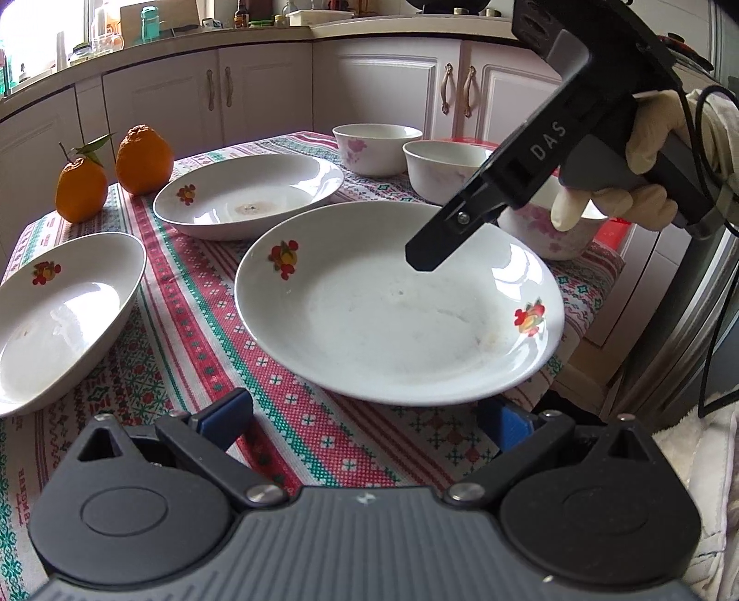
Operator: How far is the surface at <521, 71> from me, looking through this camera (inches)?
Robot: It's about 23.9 in away.
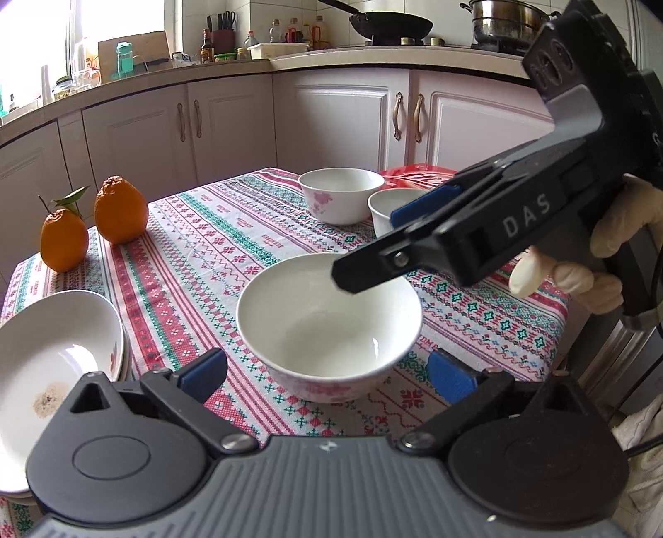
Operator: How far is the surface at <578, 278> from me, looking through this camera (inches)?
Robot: It's about 4.8 in away.
